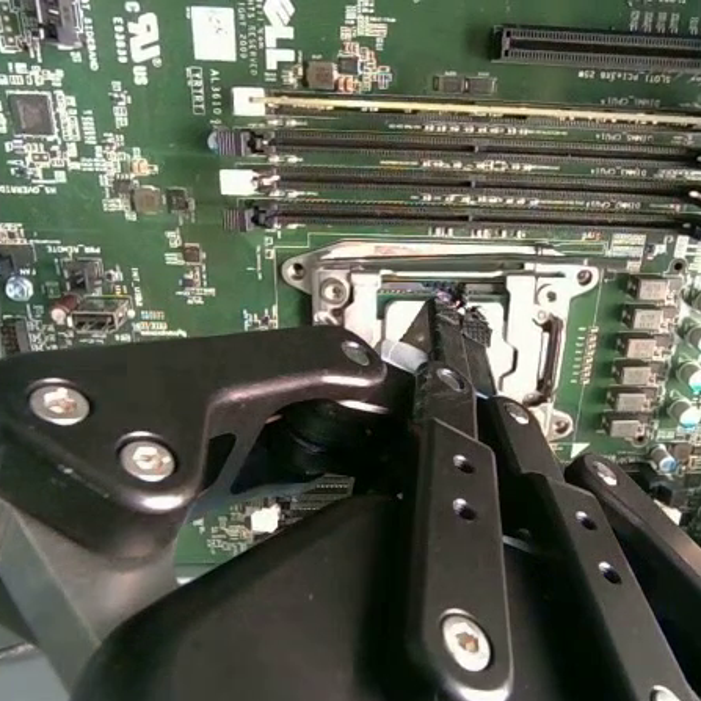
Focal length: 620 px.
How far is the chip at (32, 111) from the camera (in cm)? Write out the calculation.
Real size ≈ 1.1 cm
Endpoints: (32, 93), (32, 135)
Size in pixels = 135 − 93 = 42 px
Distance = focal length × real size / size in pixels = 620 × 1.1 / 42 = 16.2 cm
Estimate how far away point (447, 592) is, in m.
0.069
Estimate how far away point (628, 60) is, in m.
0.174
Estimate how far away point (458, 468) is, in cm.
9.4
